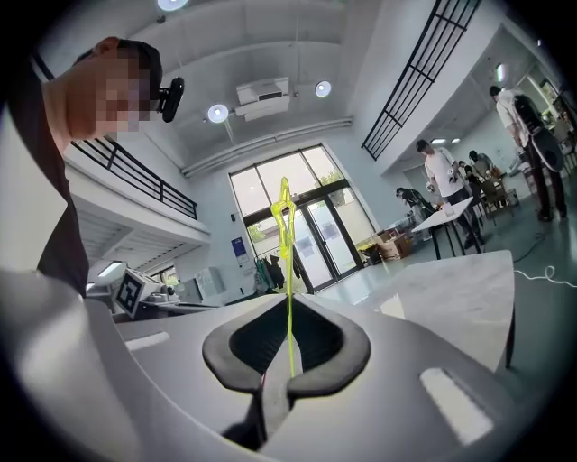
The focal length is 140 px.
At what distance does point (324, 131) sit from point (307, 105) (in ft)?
3.792

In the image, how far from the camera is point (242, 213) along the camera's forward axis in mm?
3844

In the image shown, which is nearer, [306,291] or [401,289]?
[401,289]

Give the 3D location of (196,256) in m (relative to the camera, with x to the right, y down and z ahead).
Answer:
(-2.548, 0.794, 3.260)

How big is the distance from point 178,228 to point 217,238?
1.227 m

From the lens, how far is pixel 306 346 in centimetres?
9.8

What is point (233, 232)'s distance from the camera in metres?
3.432

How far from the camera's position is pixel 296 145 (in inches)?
165.92

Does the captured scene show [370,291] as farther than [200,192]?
No

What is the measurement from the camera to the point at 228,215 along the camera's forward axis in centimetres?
355.1

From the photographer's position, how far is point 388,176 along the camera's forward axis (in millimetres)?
3895

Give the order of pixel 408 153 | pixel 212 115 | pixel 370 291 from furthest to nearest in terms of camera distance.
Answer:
pixel 408 153, pixel 212 115, pixel 370 291

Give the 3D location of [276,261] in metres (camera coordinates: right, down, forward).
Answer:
(-0.330, 0.805, 3.200)

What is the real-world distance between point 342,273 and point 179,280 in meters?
4.316

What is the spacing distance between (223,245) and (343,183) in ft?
13.150

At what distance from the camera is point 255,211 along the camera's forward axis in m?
3.847

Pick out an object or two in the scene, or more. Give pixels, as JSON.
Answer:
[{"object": "stick", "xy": [289, 272]}]

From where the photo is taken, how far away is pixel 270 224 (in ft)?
12.442
